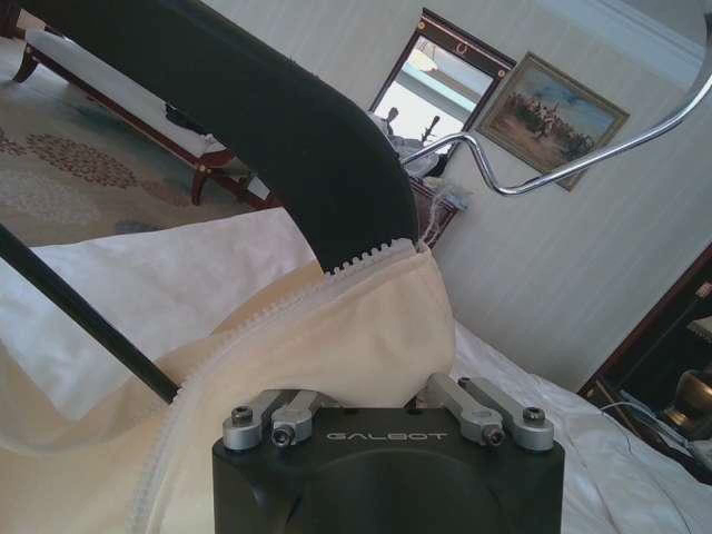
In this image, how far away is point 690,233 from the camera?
3015 mm

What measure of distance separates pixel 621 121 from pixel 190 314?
3.315 metres

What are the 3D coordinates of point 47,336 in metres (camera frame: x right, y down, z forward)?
(-0.325, 0.072, 0.464)

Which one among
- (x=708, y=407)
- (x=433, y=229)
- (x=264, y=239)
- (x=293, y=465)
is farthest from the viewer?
(x=433, y=229)

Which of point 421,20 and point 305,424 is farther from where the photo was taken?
point 421,20

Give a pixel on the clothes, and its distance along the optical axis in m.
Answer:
[367,322], 0.153 m

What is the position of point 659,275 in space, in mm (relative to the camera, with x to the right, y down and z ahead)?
(2222, 45, 3105)

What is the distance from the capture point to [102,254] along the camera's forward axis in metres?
0.651

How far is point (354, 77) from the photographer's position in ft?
10.812

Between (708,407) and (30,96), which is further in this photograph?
(30,96)

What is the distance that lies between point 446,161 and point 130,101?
223.1cm

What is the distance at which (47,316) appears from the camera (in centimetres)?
48.6

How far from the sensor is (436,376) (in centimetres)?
15.7

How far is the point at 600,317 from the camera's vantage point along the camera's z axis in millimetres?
3247

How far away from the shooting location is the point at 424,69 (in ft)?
10.310

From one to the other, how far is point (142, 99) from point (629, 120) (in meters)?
3.318

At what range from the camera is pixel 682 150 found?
2.936 metres

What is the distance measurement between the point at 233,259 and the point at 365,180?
776 mm

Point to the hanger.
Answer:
[290,122]
